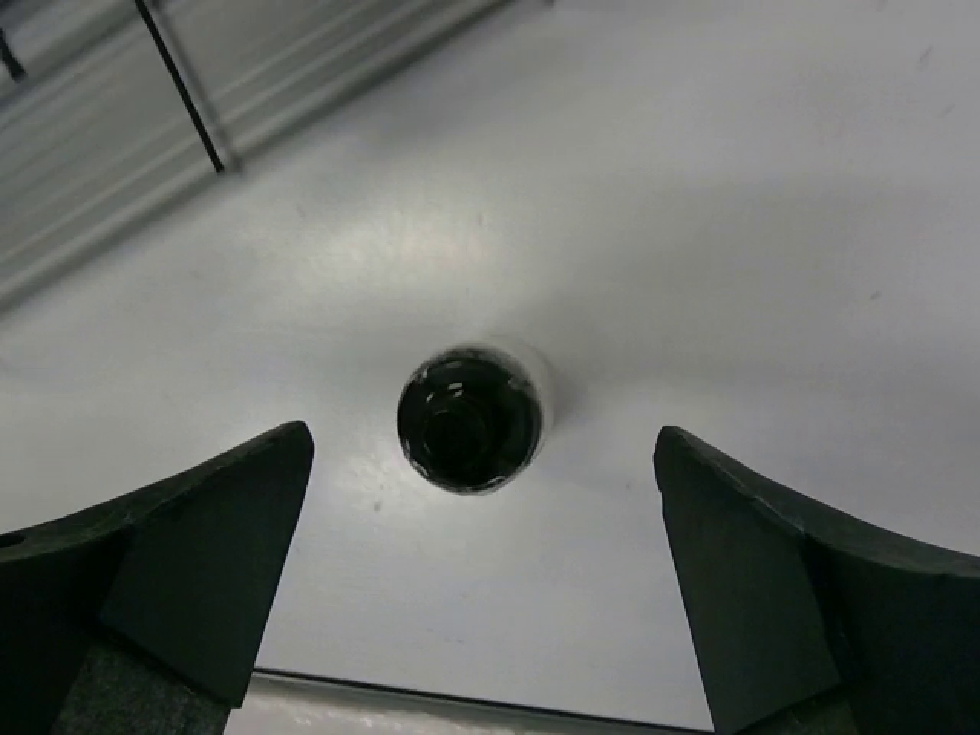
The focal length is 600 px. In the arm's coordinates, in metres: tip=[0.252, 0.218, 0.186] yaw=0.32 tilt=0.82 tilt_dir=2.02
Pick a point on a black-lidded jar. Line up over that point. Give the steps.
Black-lidded jar: at (469, 424)
Going straight down, the gripper lands at: (510, 412)
Gap right in the image ≈ -0.012 m
Gap up in the image ≈ -0.003 m
Image right, in the arm's axes = (cos(yaw), sin(yaw)) = (cos(0.32), sin(0.32)) = (0.949, 0.315)
Image up, in the arm's axes = (-sin(yaw), cos(yaw)) = (-0.315, 0.949)
Move = gap right × image right + gap up × image up = -0.012 × (0.949, 0.315) + (-0.003) × (-0.315, 0.949) = (-0.010, -0.007) m
Target = tip + move = (0.252, 0.218) + (-0.010, -0.007) = (0.242, 0.211) m
Distance to move = √((-0.010)² + (-0.007)²) = 0.012 m
Lined up already (within 0.02 m)? 0.012 < 0.02, so yes
